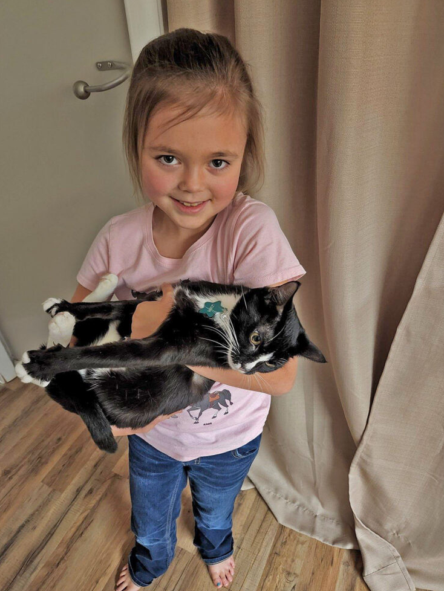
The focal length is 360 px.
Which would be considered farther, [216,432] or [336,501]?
[336,501]

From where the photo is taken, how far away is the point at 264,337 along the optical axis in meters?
0.64

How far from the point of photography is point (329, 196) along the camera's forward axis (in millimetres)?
727

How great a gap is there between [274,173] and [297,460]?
935 mm

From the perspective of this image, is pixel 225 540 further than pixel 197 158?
Yes

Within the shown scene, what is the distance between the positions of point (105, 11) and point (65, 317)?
0.77m

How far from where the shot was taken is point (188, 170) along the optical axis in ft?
1.82

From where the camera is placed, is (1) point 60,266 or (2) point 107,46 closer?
(2) point 107,46

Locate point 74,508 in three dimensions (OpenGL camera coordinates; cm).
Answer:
(-53, -76, -127)

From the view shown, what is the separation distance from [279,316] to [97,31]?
866mm

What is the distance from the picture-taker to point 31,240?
130 cm

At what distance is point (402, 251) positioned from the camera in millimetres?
821

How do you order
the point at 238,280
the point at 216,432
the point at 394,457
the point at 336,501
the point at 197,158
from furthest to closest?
the point at 336,501 > the point at 394,457 > the point at 216,432 > the point at 238,280 > the point at 197,158

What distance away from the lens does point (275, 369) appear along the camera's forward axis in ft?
2.24

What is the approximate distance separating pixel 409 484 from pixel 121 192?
47.1 inches

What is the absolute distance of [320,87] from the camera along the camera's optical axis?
2.17 ft

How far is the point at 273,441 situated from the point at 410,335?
67 cm

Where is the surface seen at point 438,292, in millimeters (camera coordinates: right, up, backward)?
(447, 7, -742)

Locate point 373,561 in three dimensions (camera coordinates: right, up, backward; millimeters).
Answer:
(473, -831, -1110)

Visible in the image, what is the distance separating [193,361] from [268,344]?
0.45 feet

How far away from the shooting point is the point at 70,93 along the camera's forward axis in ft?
3.28

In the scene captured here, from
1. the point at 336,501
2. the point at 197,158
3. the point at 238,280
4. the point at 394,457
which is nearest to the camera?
the point at 197,158

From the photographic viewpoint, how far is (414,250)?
811mm
